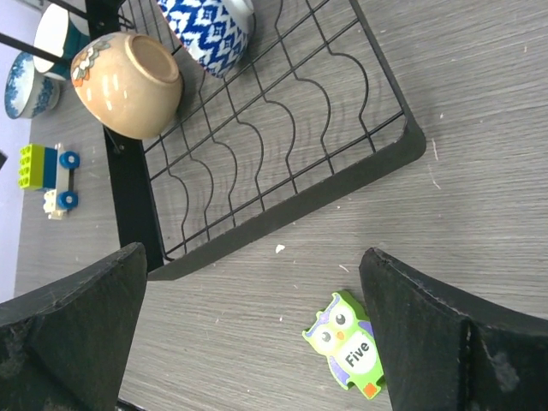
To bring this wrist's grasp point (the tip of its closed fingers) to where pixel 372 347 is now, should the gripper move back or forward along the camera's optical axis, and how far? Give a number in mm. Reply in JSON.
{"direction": "forward", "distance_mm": 115}

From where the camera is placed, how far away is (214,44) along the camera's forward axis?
0.31 meters

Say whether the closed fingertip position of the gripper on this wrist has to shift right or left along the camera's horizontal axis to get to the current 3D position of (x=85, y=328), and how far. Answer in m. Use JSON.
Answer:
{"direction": "left", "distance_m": 0.041}

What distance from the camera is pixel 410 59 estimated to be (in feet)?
0.96

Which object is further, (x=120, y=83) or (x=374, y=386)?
(x=120, y=83)

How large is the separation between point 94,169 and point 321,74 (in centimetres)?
38.8

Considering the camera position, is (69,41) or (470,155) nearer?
(470,155)

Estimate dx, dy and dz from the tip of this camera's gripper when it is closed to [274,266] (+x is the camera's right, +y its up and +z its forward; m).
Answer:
(0.009, -0.037, 0.193)

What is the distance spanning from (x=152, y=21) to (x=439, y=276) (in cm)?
45.2

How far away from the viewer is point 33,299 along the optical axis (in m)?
0.09

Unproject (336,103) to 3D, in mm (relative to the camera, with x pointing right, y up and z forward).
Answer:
(50, 83, 305)

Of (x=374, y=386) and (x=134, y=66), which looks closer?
(x=374, y=386)

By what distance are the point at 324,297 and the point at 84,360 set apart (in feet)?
0.78

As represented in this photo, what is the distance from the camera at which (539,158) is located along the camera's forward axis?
238 mm

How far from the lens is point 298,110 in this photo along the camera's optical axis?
324 mm

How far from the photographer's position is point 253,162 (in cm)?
34.7

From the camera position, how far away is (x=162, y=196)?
41.4 centimetres

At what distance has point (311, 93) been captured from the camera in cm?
31.8

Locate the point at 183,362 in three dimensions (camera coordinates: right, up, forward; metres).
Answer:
(-0.098, -0.170, 0.393)

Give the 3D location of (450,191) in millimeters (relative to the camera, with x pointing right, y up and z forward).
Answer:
(125, 10, 265)

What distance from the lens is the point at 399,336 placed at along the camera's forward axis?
0.11 meters

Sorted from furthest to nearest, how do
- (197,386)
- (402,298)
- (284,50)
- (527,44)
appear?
(197,386) > (284,50) > (527,44) > (402,298)

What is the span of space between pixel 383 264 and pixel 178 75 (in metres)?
0.34

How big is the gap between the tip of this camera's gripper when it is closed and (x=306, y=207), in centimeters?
14.5

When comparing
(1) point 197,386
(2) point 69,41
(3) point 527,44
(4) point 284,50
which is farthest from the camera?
(2) point 69,41

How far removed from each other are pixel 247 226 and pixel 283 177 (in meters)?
0.06

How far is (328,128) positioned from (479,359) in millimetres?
254
